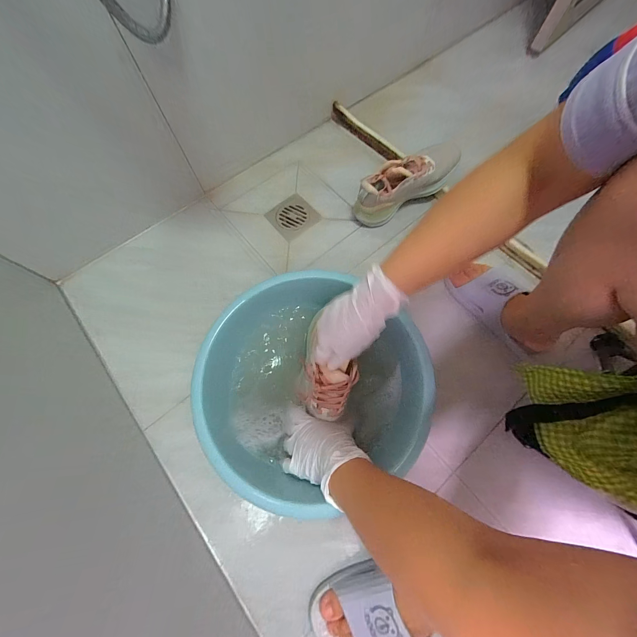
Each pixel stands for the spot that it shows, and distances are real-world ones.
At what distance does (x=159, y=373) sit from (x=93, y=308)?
20.0 cm

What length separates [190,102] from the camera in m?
0.521

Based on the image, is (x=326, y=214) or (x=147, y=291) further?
(x=326, y=214)

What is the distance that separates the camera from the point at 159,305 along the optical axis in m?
0.559

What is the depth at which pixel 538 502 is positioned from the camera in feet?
1.466

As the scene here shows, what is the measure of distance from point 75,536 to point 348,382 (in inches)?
17.11

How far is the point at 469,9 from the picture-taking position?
787 mm

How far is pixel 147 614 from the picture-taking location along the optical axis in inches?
13.95

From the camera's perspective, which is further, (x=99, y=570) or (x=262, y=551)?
(x=262, y=551)

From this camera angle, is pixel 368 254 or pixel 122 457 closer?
pixel 122 457

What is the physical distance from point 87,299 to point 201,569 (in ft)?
1.760

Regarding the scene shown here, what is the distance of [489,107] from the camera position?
1.007 meters

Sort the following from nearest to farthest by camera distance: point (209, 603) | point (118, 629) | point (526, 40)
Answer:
point (118, 629) < point (209, 603) < point (526, 40)

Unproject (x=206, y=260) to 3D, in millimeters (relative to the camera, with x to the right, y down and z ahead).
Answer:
(-252, -132, 617)

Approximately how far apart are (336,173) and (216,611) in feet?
2.828

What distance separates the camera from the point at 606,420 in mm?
310

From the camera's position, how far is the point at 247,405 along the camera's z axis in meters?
0.452

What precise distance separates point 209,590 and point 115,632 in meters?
0.111

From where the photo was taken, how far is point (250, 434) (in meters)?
0.426

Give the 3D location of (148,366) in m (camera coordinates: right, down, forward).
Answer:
(-0.330, 0.093, 0.531)

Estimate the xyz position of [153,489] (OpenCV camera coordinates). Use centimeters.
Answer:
(-27.0, 27.9, 44.8)

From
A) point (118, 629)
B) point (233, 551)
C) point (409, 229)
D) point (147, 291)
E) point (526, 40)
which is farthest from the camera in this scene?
point (526, 40)

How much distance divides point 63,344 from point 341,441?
0.567 meters
